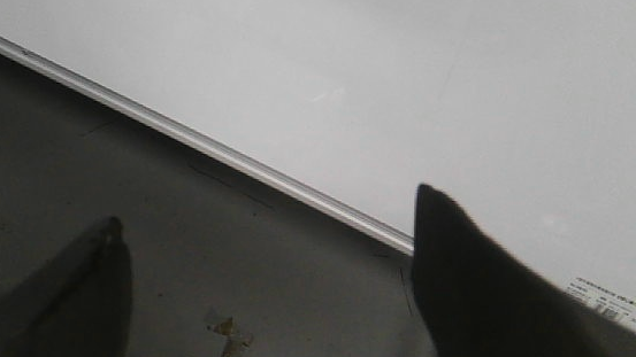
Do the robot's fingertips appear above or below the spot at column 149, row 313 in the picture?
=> above
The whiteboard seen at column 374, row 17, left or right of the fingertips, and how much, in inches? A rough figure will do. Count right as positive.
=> 3
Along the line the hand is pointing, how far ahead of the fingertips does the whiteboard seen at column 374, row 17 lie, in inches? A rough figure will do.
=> 12
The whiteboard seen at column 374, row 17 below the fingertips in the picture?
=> no
